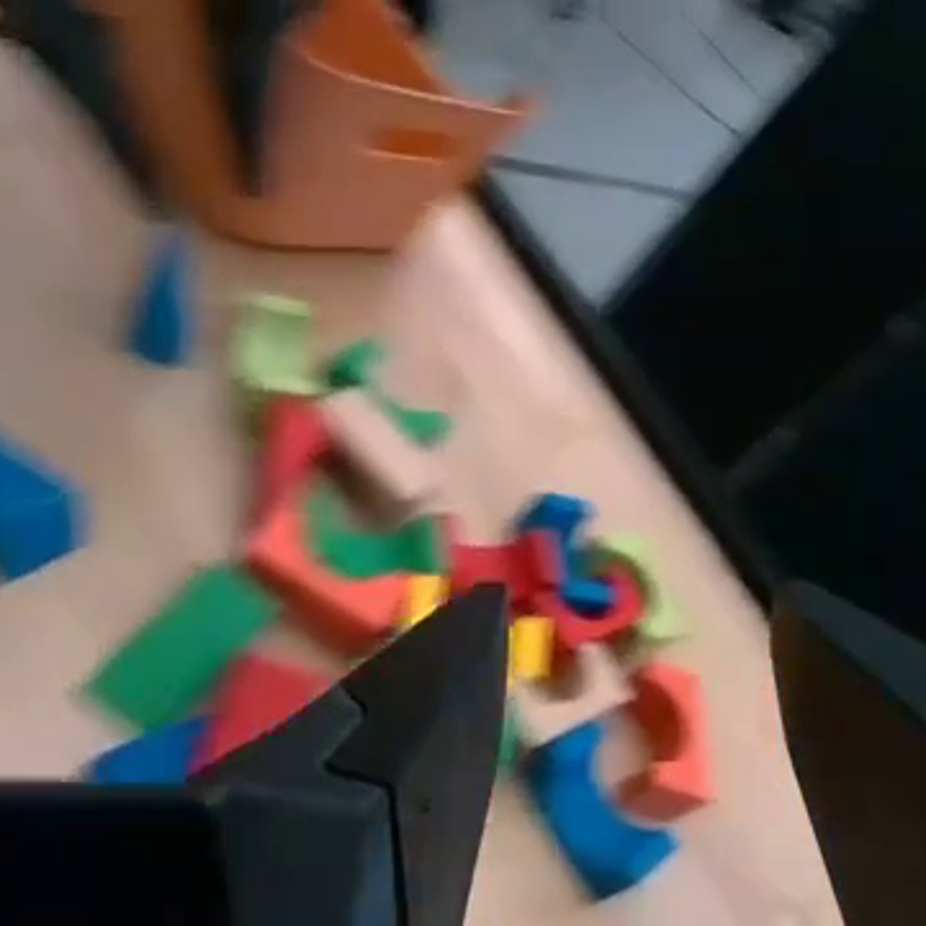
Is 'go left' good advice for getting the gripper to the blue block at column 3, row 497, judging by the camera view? yes
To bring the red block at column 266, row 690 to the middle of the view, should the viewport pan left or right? left
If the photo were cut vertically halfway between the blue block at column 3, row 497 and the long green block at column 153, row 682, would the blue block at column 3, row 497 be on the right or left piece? left
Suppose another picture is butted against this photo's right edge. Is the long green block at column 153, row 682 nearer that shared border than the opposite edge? no
